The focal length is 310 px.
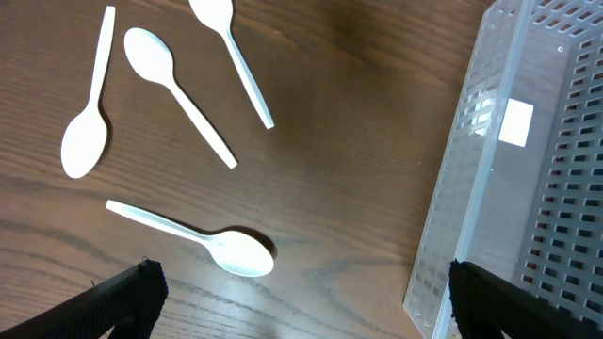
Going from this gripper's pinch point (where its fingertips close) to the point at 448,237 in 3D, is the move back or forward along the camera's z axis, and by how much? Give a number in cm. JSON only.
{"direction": "forward", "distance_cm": 16.1}

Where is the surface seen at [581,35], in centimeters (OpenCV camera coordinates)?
(28.4, -13.8, 31.0)

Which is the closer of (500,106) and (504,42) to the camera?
(500,106)

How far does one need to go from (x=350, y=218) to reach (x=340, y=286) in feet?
0.218

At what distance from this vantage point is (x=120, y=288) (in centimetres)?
7.5

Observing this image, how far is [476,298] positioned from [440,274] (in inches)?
7.41

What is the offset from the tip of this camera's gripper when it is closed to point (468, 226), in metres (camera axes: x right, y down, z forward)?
(0.123, 0.008, 0.129)

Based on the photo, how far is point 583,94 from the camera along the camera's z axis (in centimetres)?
29.6

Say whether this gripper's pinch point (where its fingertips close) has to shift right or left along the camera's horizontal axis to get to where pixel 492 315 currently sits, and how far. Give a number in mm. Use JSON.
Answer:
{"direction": "right", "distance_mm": 47}

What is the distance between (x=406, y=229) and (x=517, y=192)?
0.123 m

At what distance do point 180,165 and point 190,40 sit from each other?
0.121 metres

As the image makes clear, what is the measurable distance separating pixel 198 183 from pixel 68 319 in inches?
9.32

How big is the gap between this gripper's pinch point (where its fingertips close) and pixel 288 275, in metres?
0.209

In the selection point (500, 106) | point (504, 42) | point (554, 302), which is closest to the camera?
point (500, 106)

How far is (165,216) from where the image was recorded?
11.30 inches

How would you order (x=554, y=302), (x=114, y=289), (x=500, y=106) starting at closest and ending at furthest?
(x=114, y=289) < (x=500, y=106) < (x=554, y=302)

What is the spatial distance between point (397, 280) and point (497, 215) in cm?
12.2

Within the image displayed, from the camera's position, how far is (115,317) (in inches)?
2.89

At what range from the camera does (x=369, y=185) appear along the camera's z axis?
301 millimetres

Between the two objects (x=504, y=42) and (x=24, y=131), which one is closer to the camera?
(x=504, y=42)

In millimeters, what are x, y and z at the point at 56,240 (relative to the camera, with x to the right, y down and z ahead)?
(-229, 65, 280)

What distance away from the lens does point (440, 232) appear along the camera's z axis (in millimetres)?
273

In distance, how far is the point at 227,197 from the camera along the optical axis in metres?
0.291

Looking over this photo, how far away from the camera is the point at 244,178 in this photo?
29.3cm

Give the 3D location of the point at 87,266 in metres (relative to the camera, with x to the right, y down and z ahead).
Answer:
(-0.201, 0.089, 0.281)

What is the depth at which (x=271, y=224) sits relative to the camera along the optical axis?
0.963ft

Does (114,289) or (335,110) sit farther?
(335,110)
